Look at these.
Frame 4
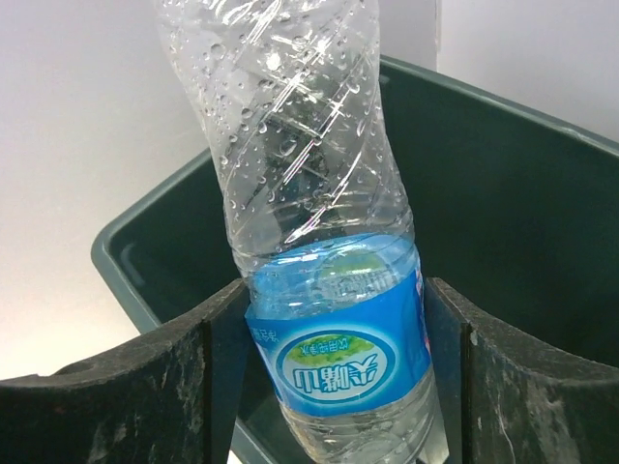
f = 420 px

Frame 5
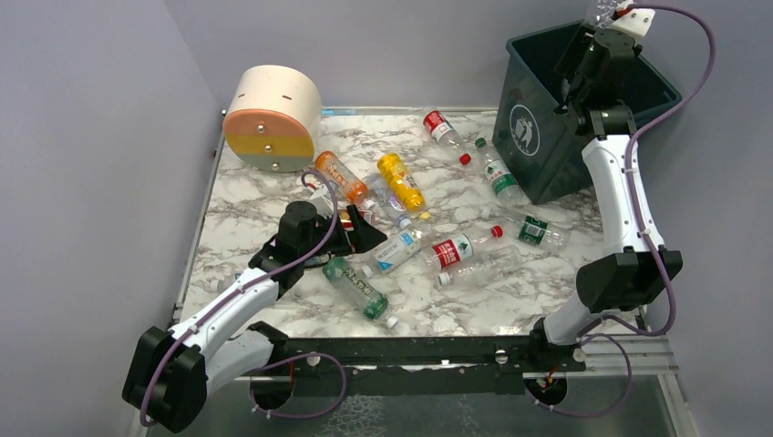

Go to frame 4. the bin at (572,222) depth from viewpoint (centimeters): 31.5
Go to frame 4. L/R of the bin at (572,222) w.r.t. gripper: right
